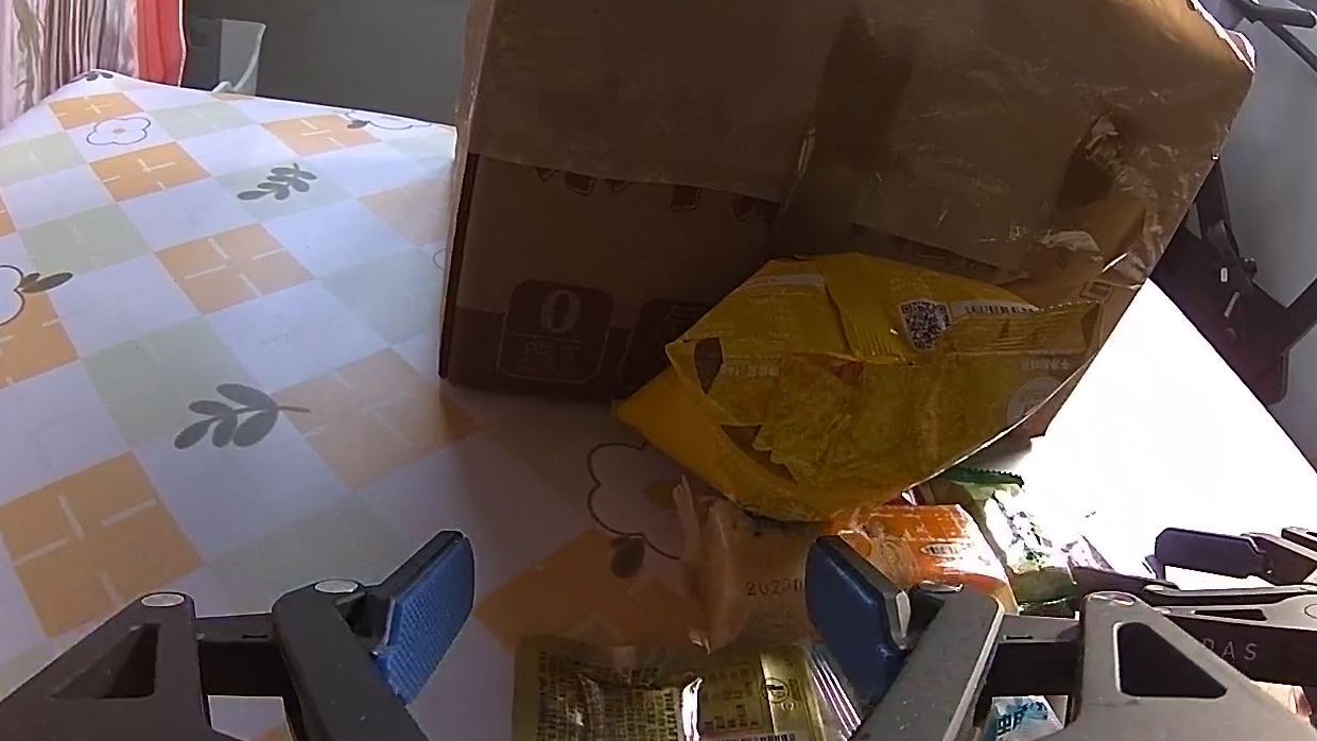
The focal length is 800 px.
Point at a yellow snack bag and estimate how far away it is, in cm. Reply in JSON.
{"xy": [834, 382], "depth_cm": 19.6}
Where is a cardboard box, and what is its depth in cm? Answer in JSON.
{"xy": [758, 22], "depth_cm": 21.4}
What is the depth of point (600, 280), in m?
0.27
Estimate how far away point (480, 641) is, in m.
0.21
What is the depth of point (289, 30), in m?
1.28
